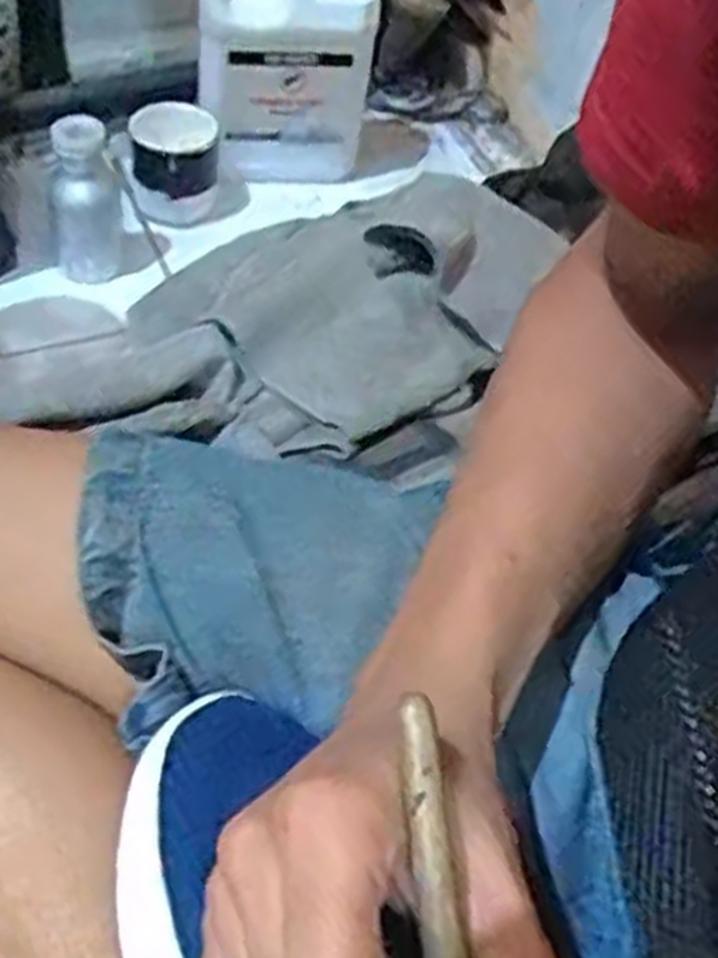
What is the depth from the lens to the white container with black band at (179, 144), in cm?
76.9
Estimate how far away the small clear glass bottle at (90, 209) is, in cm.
70.3
